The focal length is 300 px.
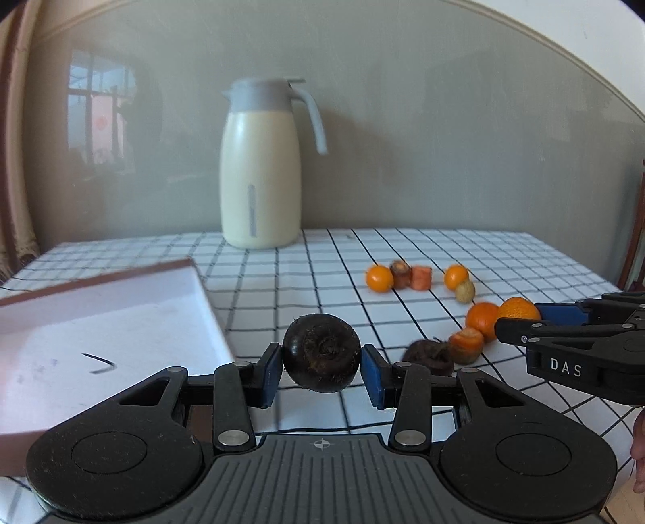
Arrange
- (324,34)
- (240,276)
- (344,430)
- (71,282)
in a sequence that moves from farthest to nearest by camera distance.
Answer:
(324,34), (240,276), (71,282), (344,430)

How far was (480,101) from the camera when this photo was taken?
1.706ft

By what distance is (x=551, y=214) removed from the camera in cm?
65.6

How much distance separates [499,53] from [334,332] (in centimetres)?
76.2

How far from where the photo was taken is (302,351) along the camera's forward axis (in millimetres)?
137

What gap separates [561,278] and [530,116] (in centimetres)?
43.2

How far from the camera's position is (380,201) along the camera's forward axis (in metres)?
0.596

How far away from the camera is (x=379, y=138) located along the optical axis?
54.2cm

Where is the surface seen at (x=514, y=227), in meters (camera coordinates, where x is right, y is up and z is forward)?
(0.494, 0.132, 0.658)

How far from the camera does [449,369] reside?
0.719ft

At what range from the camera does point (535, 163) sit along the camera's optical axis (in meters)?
0.592

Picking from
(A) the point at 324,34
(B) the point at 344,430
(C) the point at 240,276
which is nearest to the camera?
(B) the point at 344,430

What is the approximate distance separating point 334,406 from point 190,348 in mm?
140

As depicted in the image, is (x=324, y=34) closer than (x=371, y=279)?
No

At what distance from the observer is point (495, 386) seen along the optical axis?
81 millimetres

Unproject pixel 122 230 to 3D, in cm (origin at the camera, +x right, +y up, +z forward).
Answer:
(-43.4, 10.5, 54.4)

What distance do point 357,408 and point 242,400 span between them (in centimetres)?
14.7

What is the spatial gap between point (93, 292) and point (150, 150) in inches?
14.12

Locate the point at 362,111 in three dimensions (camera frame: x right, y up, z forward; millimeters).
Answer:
(76, 322, 516)

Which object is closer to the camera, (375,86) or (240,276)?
(240,276)

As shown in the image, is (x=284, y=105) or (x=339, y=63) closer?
(x=284, y=105)

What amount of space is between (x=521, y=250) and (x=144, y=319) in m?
0.665

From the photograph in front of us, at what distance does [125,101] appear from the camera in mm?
434
